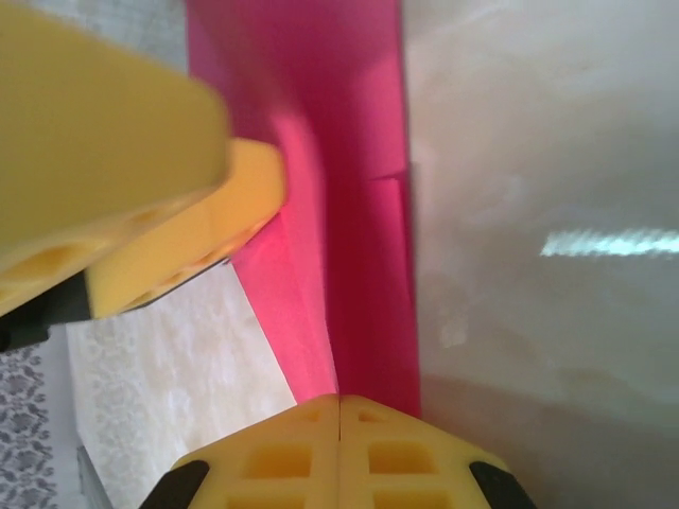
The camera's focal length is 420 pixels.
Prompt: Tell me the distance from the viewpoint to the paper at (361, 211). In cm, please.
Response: Around 9.5 centimeters.

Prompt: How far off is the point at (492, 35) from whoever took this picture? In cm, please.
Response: About 7.1 centimeters.

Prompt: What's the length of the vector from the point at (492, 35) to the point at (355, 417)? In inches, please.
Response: Somewhere around 2.9 inches.

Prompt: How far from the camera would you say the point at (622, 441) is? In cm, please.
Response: It's 6.1 centimeters away.

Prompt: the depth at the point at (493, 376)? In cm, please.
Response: That's 7.7 centimeters.

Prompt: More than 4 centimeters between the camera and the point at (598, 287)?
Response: yes

